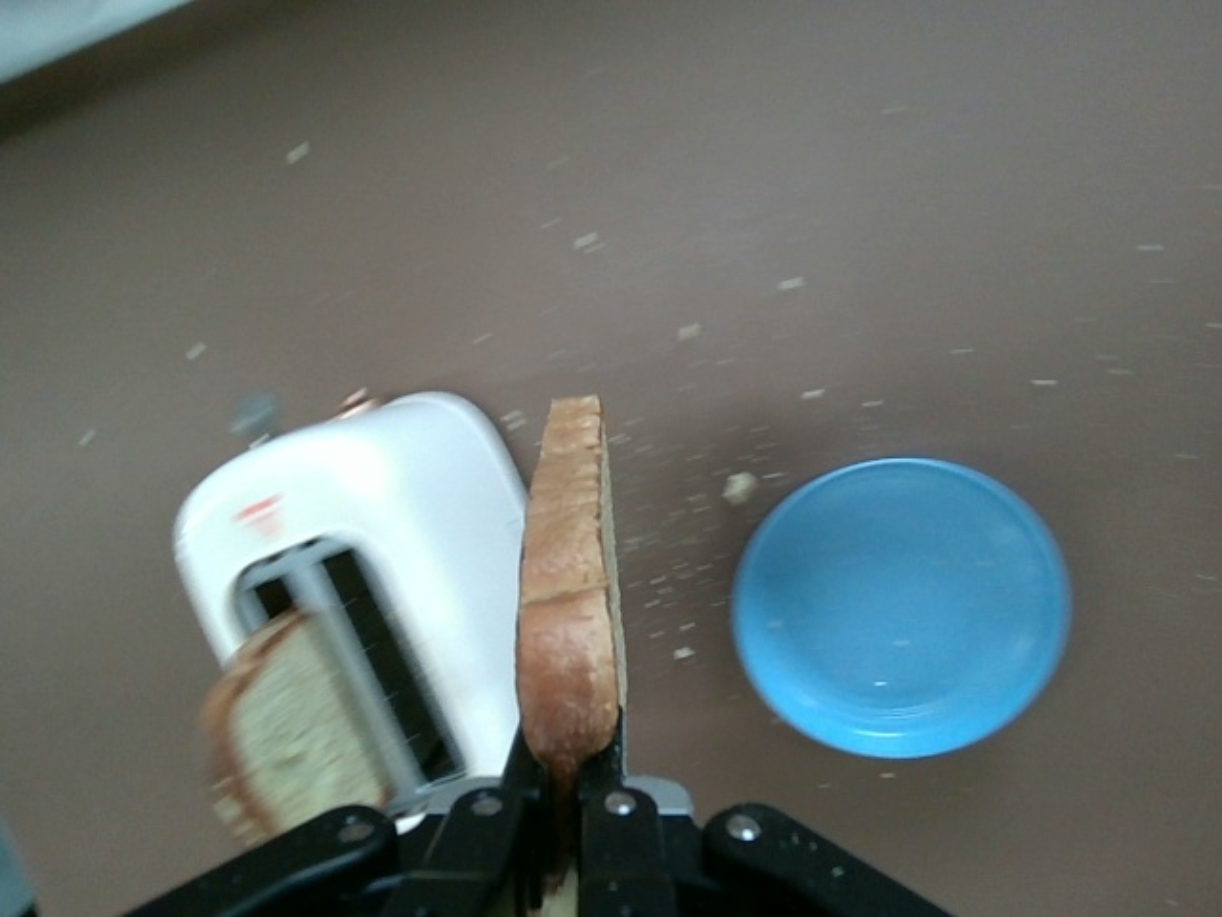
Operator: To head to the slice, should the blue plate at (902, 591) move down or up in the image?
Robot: down
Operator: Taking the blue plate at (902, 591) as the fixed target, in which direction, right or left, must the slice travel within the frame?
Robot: right
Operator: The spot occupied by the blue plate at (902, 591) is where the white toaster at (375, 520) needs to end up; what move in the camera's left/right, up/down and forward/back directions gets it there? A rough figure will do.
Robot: 296 mm right, 55 mm down, 127 mm forward
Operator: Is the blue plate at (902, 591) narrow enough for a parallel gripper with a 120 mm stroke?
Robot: no
